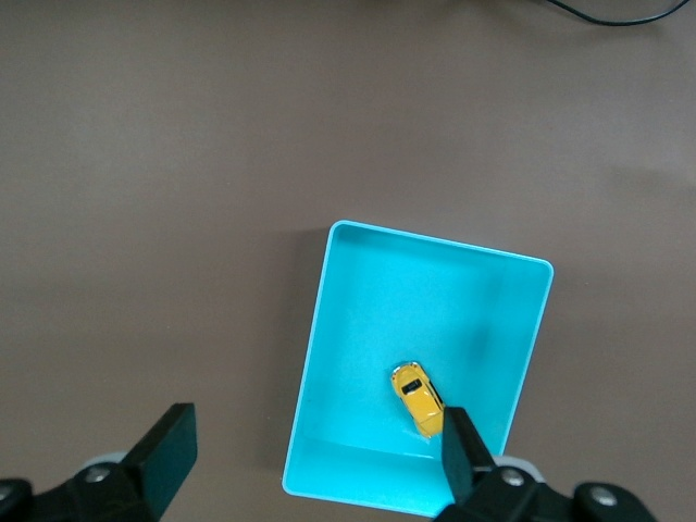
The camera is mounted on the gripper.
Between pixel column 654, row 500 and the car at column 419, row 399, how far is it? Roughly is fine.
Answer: They're about 15 in apart.
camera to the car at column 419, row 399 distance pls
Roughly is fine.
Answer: It's 21 in away.
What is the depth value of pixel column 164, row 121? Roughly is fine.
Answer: Estimated at 20 in.
